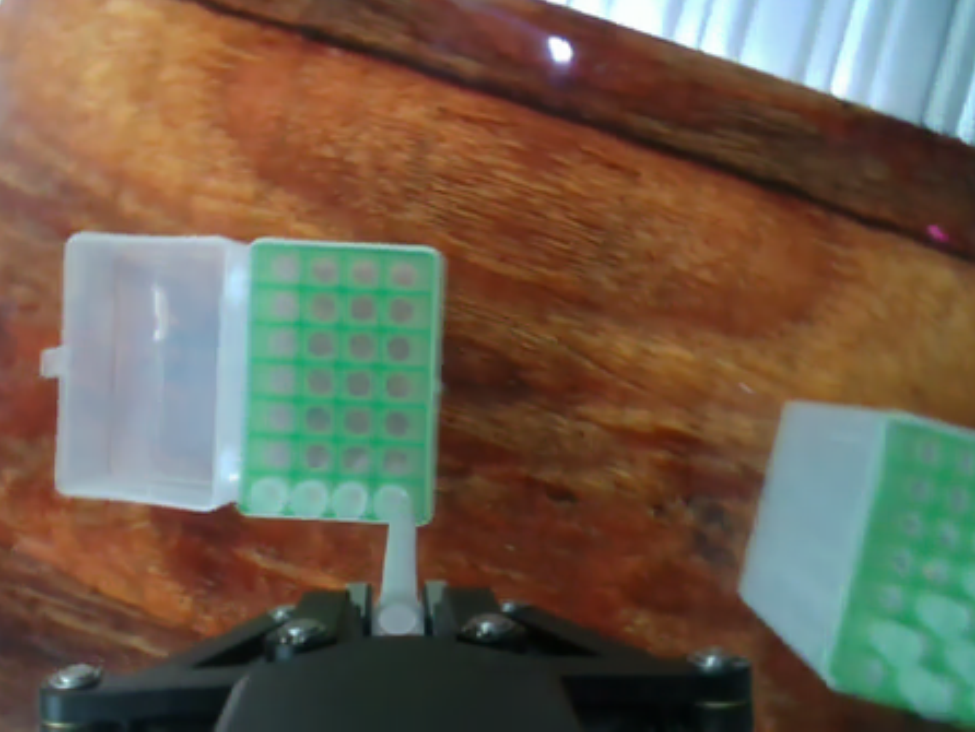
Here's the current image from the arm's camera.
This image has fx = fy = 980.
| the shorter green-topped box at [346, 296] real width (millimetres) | 85 |
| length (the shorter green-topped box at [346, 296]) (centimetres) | 12.2 |
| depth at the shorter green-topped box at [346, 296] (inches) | 17.3 |
